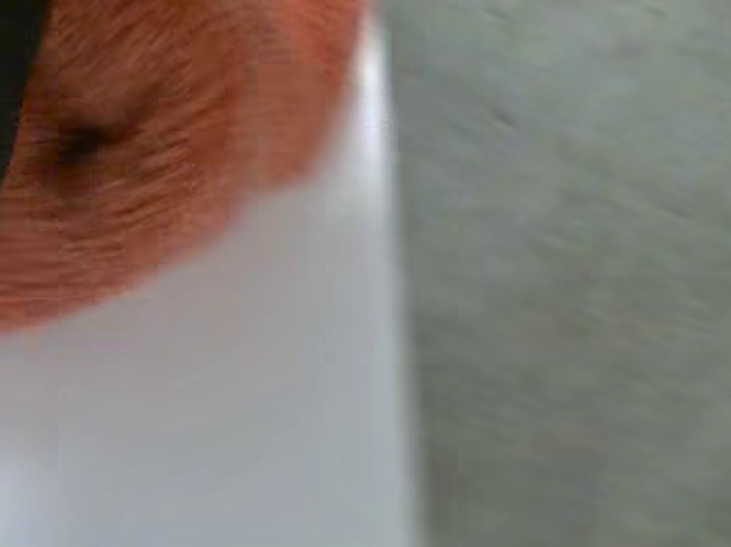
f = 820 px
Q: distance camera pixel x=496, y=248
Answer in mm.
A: around 670 millimetres
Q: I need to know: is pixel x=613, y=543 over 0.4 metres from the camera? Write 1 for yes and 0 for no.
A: 1
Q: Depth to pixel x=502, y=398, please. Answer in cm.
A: around 78.3 centimetres
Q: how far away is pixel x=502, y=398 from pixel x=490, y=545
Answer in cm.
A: around 23.2 centimetres
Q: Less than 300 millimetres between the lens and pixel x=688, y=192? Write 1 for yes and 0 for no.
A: 0
